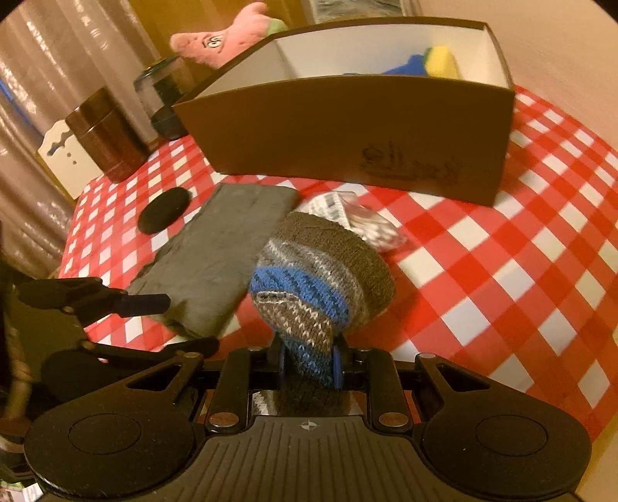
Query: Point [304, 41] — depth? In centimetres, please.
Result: Close to 35.4 cm.
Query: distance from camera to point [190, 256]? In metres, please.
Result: It's 0.286 m away.
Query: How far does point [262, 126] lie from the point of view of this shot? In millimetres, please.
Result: The camera is 256 mm from point [262, 126].
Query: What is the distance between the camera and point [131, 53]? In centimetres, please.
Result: Point [131, 53] sits about 84.3 cm away.
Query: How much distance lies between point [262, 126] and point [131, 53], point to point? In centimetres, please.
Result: Around 126.9 cm, point to point.
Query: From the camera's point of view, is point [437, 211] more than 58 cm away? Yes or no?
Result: No
